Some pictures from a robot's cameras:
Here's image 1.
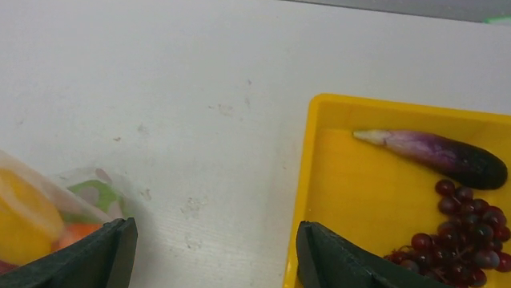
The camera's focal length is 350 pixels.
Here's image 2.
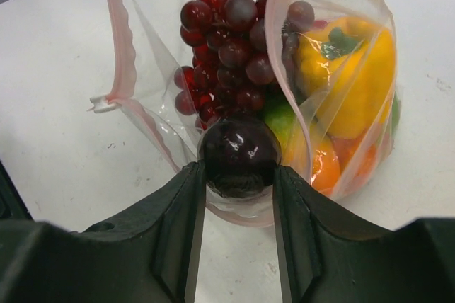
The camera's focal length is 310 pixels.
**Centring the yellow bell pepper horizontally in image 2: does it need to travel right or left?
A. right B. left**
B. left

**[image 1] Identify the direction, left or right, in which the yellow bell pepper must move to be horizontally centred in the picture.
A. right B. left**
A. right

